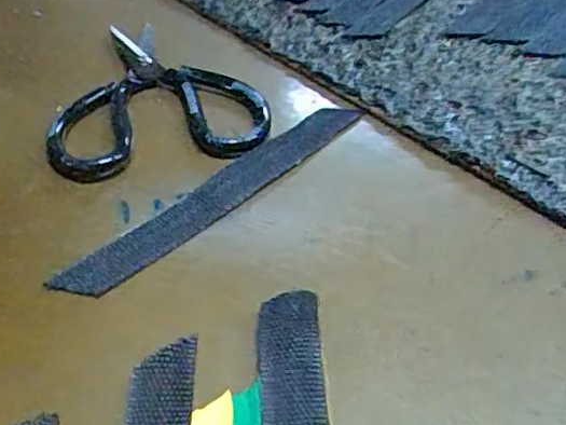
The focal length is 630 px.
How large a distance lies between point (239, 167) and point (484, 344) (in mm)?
157

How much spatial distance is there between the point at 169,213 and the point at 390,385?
145mm

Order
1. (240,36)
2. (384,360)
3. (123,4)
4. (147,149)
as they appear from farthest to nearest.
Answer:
(123,4)
(240,36)
(147,149)
(384,360)

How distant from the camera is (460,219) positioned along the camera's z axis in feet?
1.057

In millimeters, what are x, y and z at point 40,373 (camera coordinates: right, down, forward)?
(-132, 88, 337)

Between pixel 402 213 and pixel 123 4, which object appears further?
pixel 123 4

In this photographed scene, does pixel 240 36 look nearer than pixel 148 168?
No

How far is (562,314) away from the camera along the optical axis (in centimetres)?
28.0

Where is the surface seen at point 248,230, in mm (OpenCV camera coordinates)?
(-18, 9, 320)

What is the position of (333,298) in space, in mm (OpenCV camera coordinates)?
(23, 39, 285)

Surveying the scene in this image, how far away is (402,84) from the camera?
400 millimetres

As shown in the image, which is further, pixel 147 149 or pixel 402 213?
pixel 147 149

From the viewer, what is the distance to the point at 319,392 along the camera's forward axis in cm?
24.8

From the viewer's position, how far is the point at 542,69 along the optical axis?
0.378 m

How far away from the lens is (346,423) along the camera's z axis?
238 millimetres

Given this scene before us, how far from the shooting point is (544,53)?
1.268 ft

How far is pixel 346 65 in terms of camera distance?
1.381 ft

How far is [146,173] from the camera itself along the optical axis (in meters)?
0.355

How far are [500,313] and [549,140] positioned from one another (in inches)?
4.77

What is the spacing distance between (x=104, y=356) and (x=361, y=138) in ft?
0.638

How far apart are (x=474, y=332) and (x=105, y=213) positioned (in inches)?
7.49

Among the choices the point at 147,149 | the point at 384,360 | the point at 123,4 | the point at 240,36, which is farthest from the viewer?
the point at 123,4

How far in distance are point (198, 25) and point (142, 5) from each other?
0.212 feet
